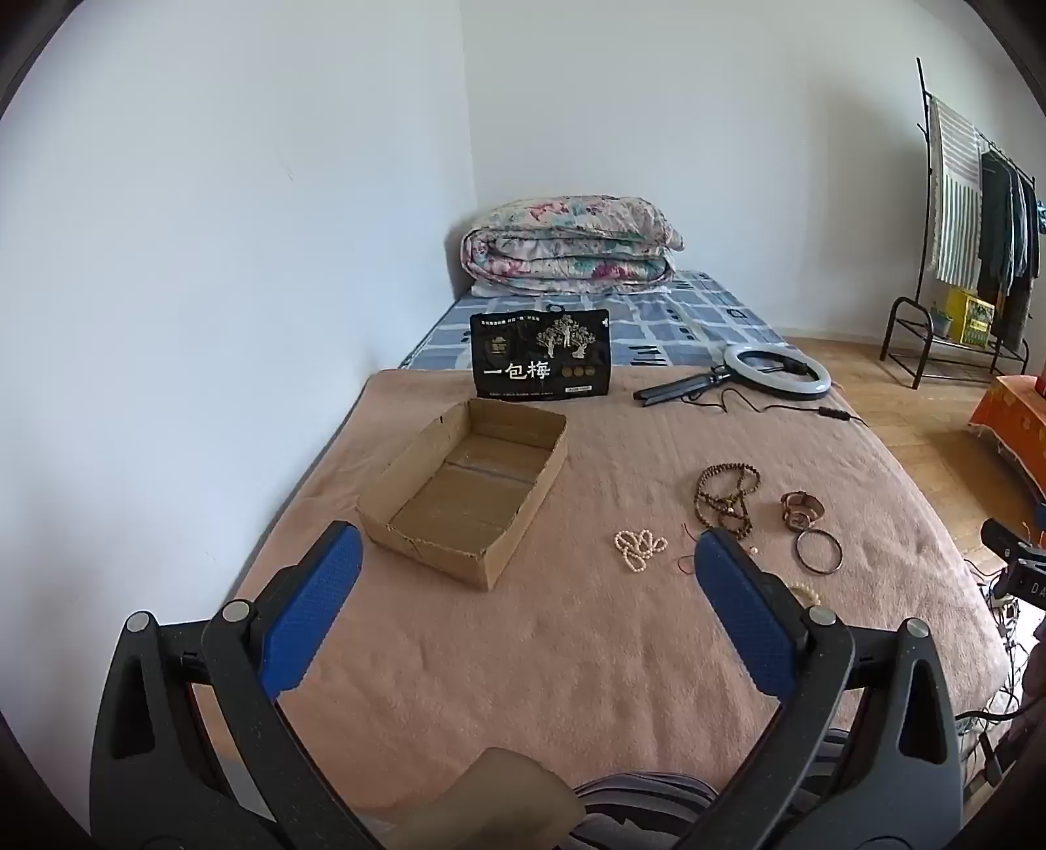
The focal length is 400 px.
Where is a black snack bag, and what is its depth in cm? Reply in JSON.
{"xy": [528, 355], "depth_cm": 67.5}
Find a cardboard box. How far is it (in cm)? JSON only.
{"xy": [459, 497], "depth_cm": 50.0}
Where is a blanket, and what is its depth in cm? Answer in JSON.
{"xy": [582, 243], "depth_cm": 123.3}
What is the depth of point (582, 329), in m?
0.664
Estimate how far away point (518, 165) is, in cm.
150.6
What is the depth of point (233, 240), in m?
0.382
